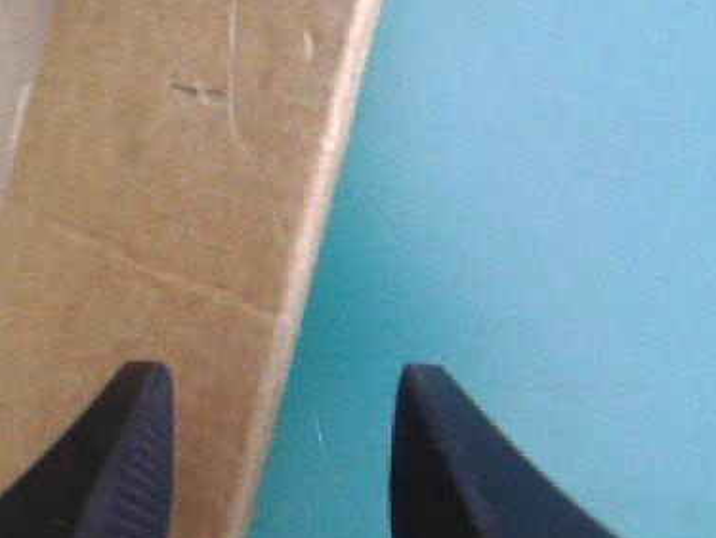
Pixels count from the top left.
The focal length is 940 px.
If I'm looking through this camera, how far away is the surface at (617, 285) in cm? Roughly is fine.
Answer:
about 25 cm
Report the point-to-point distance between the surface at (527, 124) and the surface at (430, 277). Answer in cm. Roughly is fine.
Answer:
about 5 cm
Give the depth of the surface at (705, 281) relative to the camera. Answer in cm. Roughly is fine.
Answer:
about 25 cm
